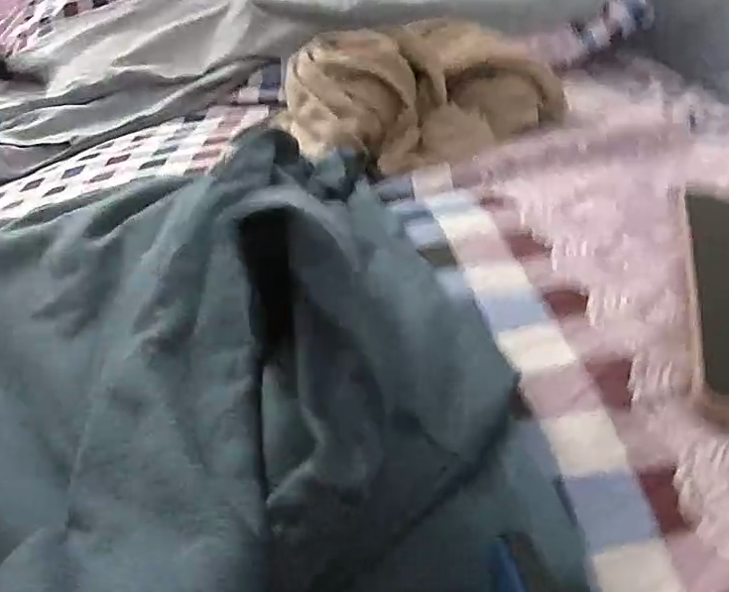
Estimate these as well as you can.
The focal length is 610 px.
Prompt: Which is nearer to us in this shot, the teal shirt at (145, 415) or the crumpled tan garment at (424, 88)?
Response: teal shirt

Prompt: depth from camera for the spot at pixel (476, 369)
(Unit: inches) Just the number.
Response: 7

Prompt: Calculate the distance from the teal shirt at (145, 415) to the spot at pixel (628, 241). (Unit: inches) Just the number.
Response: 9

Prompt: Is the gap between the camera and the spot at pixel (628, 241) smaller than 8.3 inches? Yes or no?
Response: no

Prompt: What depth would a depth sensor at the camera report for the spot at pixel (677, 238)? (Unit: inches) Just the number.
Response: 11

